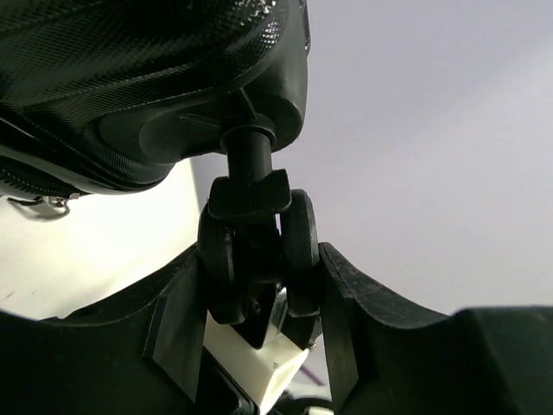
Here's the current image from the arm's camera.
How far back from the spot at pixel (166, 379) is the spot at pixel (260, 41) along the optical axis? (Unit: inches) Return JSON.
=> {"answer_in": 0.8}
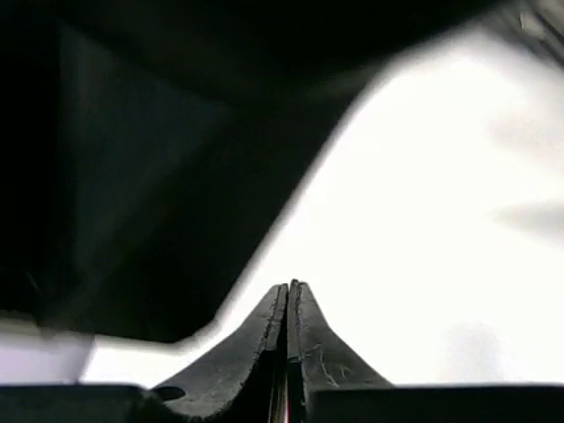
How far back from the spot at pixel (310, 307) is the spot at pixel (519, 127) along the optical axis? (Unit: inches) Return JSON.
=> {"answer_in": 5.3}
